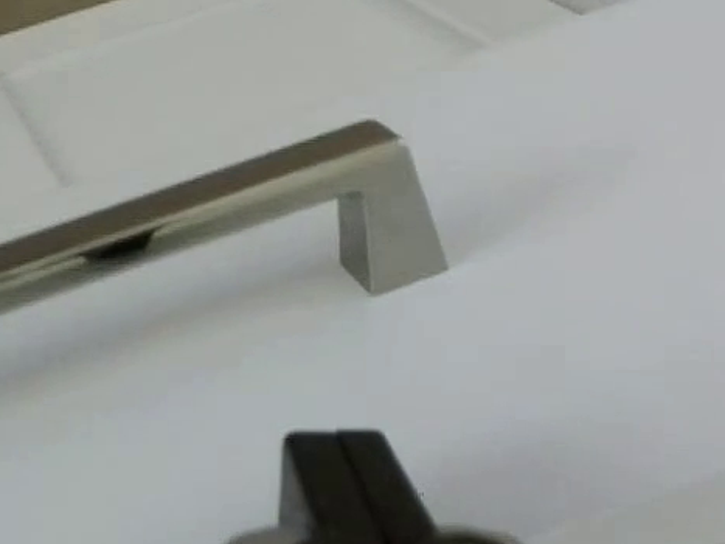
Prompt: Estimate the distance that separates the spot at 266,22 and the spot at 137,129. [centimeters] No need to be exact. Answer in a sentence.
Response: The spot at 266,22 and the spot at 137,129 sit about 17 cm from each other.

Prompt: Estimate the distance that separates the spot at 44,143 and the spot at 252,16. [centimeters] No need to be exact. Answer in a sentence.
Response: The spot at 44,143 and the spot at 252,16 sit about 22 cm from each other.

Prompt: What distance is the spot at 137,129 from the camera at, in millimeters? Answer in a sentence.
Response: Looking through the camera, the spot at 137,129 is about 728 mm away.

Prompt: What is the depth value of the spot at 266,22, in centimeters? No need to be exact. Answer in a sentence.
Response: The camera sees the spot at 266,22 at a depth of 86 cm.

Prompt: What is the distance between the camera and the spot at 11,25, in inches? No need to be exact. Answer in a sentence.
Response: Relative to the camera, the spot at 11,25 sits at a depth of 38 in.

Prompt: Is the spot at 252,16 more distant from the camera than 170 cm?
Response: no

